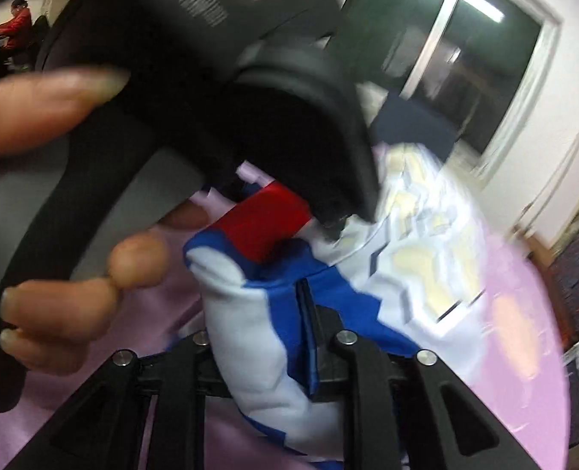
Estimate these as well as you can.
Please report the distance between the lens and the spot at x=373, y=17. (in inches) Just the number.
37.2
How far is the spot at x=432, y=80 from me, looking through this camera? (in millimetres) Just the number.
989
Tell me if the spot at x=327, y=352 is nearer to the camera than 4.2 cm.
Nope
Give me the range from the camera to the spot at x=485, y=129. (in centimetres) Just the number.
97.6
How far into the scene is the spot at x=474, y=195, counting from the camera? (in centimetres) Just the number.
106.5
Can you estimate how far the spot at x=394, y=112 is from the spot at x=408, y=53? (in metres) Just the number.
0.369
